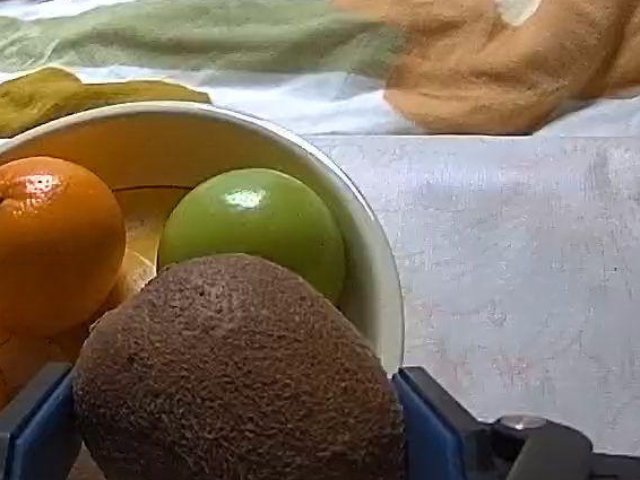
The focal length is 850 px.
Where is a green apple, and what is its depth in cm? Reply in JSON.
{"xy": [257, 209], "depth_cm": 23.8}
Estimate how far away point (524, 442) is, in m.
0.09
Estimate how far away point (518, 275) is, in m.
0.26
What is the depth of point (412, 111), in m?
0.56
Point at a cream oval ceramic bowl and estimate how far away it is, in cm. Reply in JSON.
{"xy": [156, 148], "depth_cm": 31.2}
